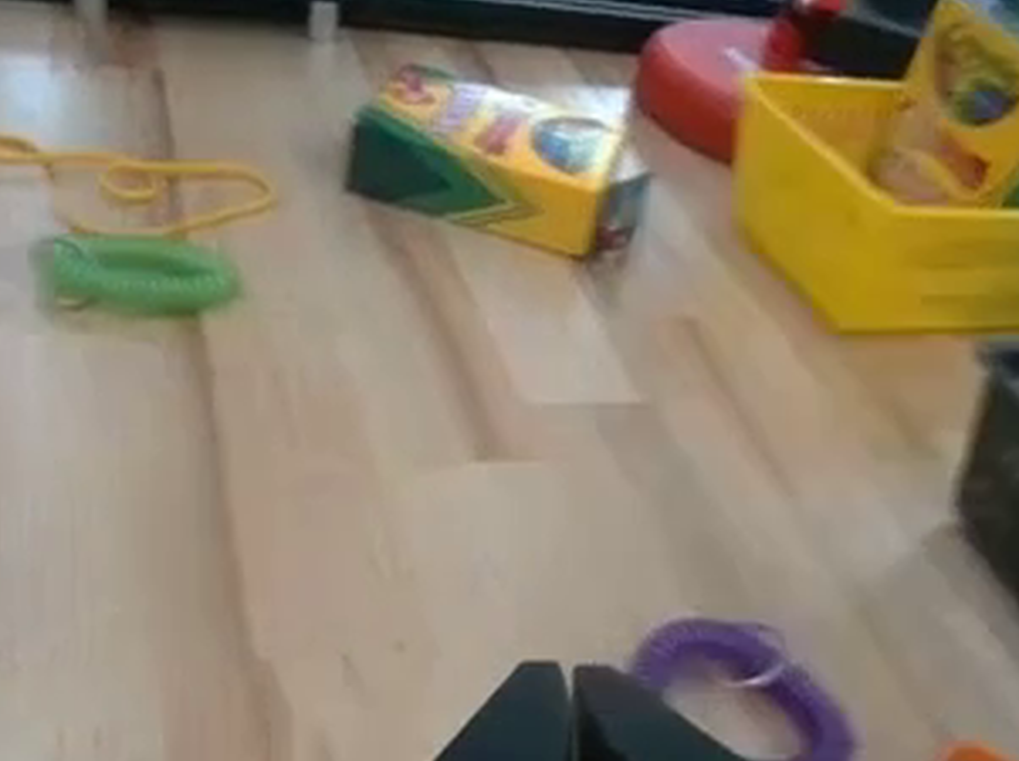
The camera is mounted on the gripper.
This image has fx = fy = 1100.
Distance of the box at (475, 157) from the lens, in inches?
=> about 15.9 inches
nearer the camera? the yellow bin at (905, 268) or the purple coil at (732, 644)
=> the purple coil
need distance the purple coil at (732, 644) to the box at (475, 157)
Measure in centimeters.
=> about 22.1 centimeters
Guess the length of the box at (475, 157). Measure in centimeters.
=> about 11.4 centimeters
